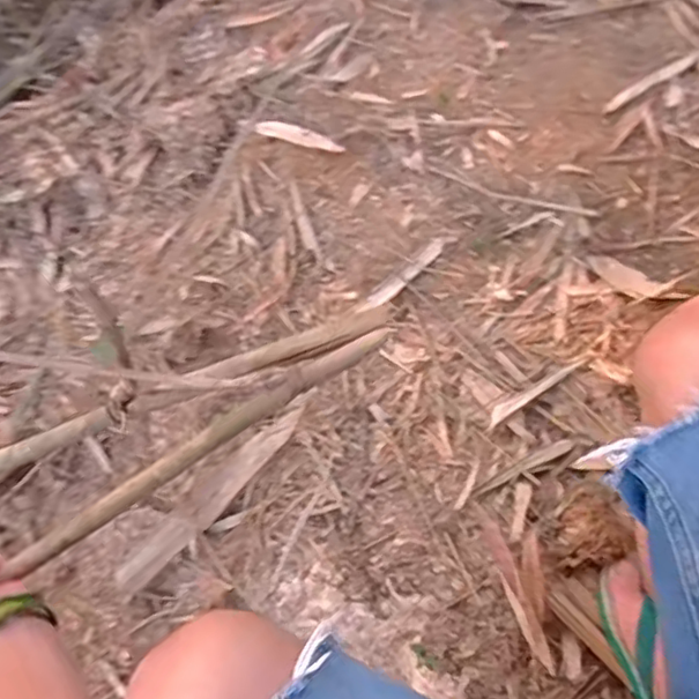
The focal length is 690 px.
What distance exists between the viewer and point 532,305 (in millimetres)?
869

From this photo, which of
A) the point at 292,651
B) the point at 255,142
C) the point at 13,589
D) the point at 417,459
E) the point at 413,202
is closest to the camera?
the point at 292,651

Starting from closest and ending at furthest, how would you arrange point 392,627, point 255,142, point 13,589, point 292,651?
point 292,651
point 13,589
point 392,627
point 255,142

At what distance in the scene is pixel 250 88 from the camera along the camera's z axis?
115.8 centimetres

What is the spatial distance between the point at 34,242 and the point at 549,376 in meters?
0.891

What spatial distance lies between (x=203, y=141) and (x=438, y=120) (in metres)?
0.385

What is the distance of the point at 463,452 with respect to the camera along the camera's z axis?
0.802 m

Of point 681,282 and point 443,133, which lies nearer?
point 681,282

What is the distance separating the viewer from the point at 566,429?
793 mm

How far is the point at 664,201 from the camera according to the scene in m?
0.923

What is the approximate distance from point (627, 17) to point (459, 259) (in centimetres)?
60.2

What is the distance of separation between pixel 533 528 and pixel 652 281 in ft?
1.133

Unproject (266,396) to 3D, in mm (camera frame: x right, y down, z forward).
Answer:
(-70, 40, 575)

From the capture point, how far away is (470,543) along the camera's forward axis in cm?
76.1

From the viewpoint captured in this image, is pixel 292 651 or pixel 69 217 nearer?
pixel 292 651

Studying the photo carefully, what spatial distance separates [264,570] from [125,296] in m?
0.470

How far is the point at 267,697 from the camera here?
0.343 m

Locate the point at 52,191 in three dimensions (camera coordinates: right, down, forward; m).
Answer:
(-0.526, -0.280, 1.213)

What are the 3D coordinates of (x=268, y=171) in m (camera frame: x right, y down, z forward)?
(-0.125, -0.276, 1.064)

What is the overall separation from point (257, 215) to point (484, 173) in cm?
33.9

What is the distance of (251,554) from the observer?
0.785m

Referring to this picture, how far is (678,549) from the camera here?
0.395 metres

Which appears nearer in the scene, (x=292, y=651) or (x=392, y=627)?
(x=292, y=651)
